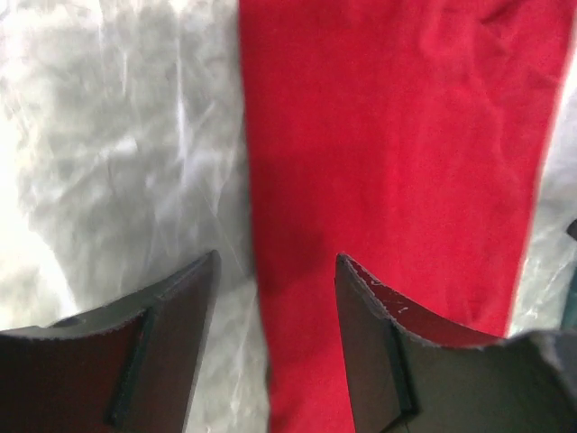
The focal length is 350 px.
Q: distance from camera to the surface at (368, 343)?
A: I'd estimate 3.5 inches.
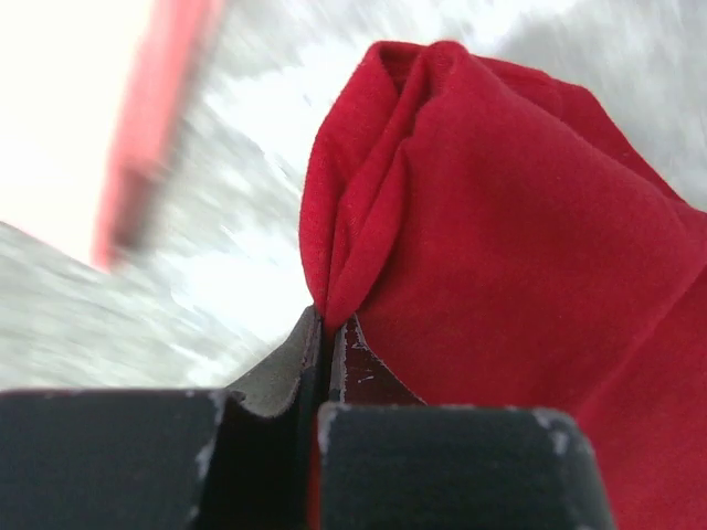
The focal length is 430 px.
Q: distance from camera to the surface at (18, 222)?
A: I'd estimate 7.2 inches.
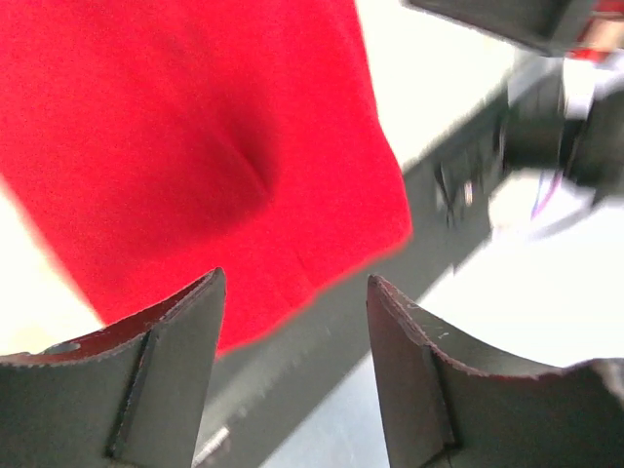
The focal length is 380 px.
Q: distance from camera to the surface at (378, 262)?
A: I'd estimate 12.6 inches.
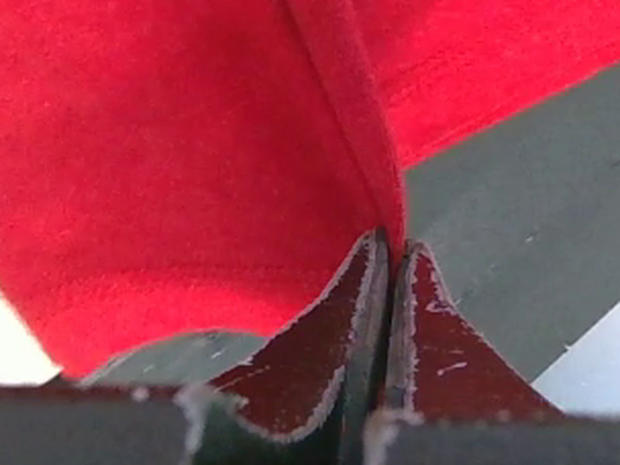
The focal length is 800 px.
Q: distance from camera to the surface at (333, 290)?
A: I'd estimate 4.5 inches.
